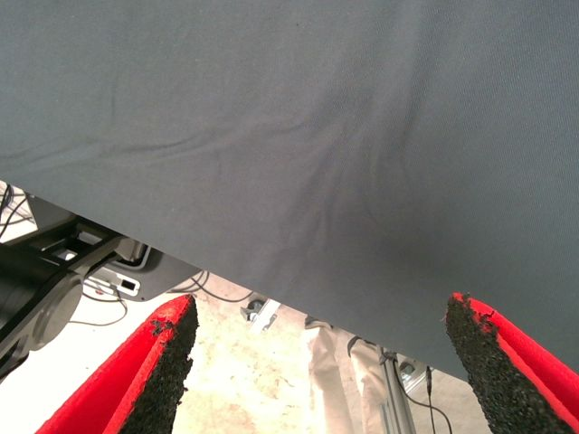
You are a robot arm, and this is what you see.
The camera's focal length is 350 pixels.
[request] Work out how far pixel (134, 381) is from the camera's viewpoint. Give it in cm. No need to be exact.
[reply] 7 cm.
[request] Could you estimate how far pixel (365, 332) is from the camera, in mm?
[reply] Somewhere near 300 mm.
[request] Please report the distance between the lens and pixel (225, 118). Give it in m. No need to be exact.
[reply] I'd estimate 0.23 m.
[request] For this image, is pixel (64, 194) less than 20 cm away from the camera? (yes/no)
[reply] No
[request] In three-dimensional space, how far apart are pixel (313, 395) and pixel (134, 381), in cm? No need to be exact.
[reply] They're about 113 cm apart.
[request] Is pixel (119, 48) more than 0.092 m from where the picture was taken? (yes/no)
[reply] Yes
